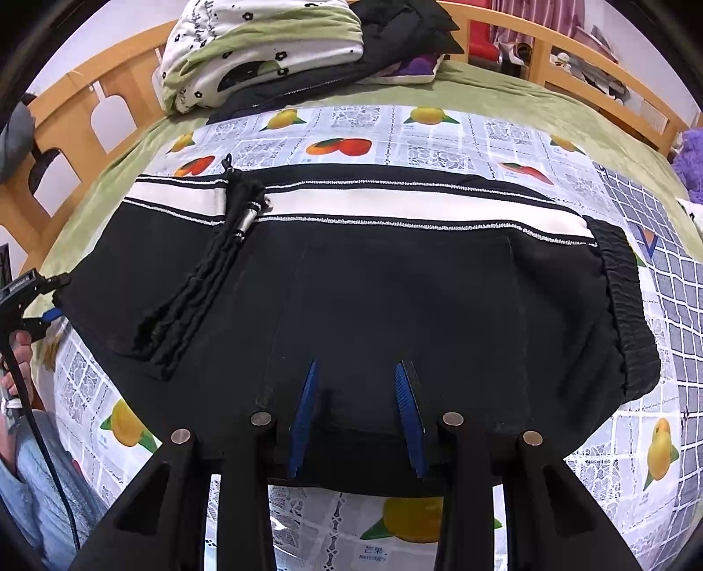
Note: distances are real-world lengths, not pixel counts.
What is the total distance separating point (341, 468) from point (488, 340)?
122 millimetres

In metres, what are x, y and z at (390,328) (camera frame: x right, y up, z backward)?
(0.022, -0.019, -0.173)

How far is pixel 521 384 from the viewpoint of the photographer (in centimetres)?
14.4

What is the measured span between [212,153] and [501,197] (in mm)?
426

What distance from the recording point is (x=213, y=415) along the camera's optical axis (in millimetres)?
153

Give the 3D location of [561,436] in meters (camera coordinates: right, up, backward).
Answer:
(0.132, -0.088, -0.120)

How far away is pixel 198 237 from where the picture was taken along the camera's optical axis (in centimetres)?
22.3

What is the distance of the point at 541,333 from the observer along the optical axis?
0.505 ft

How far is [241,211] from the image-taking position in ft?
0.78

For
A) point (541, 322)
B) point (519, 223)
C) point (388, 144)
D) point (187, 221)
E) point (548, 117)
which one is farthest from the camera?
point (548, 117)

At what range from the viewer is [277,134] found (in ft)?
1.17

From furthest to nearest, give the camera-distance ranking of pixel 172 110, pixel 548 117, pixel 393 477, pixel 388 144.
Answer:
pixel 172 110 > pixel 548 117 > pixel 388 144 > pixel 393 477

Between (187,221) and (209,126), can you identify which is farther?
(209,126)

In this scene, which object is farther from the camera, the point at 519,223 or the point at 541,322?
the point at 519,223

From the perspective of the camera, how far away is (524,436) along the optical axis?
0.07m

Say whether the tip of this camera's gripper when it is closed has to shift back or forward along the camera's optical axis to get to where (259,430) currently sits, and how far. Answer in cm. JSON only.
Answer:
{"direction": "back", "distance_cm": 5.7}

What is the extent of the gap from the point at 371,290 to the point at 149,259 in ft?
0.74

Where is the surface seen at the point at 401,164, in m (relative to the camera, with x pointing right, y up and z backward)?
(0.051, 0.153, -0.277)

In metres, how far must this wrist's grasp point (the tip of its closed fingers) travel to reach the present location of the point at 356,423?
0.04

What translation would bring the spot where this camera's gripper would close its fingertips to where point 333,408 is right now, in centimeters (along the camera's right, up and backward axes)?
(-1.5, -2.8, -2.1)

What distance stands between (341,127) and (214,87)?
1.294ft

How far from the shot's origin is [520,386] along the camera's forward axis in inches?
5.67

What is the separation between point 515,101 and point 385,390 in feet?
2.29

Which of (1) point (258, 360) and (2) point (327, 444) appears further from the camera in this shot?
(1) point (258, 360)

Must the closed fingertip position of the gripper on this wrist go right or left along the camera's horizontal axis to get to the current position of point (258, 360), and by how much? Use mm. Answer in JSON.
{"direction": "left", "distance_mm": 68}

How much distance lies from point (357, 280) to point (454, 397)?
4.02 inches

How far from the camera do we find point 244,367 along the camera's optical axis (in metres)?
0.17
